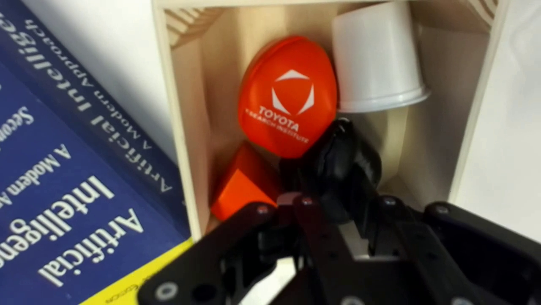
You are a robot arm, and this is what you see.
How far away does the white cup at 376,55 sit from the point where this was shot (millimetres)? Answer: The depth is 148 mm.
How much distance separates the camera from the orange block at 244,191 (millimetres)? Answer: Maybe 163 mm.
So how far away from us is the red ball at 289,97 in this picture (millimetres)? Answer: 156 mm.
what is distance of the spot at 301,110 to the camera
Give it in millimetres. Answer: 158 mm, roughly.
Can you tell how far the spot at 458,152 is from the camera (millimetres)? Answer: The spot at 458,152 sits about 159 mm away.
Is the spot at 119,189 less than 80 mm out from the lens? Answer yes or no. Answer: No
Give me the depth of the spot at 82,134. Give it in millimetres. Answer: Roughly 153 mm.
